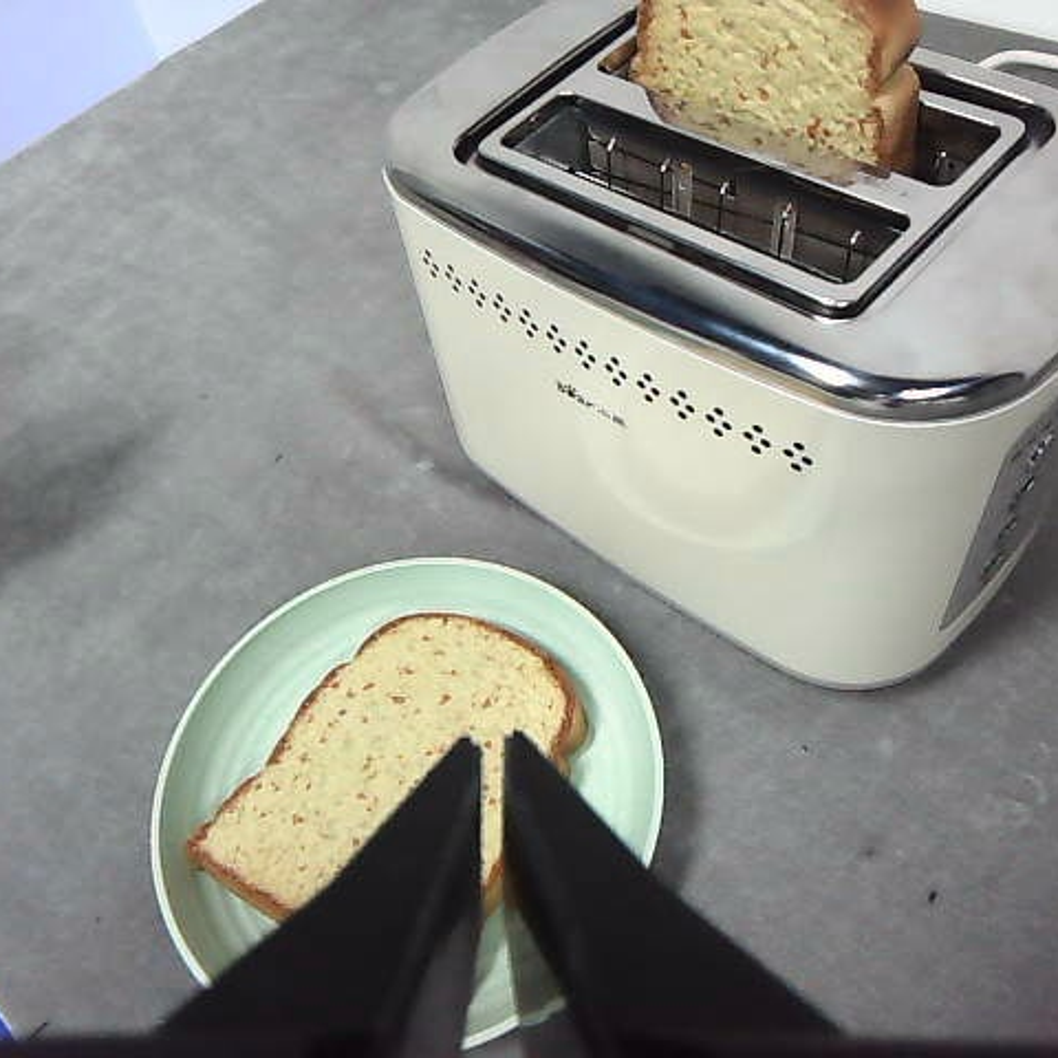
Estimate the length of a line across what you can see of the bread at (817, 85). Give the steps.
Real size: about 9.9 cm
Endpoints: (640, 85), (918, 85)
Size in the image = 918 - 640 = 278 px
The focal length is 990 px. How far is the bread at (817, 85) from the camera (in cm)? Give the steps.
Depth = focal length * real size / size in the image = 990 * 9.9 / 278 = 35.3 cm
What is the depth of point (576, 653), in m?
0.410
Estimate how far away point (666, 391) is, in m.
0.317
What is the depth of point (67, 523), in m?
0.528
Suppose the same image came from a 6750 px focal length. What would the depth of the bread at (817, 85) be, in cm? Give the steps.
Depth = focal length * real size / size in the image = 6750 * 9.9 / 278 = 240.4 cm
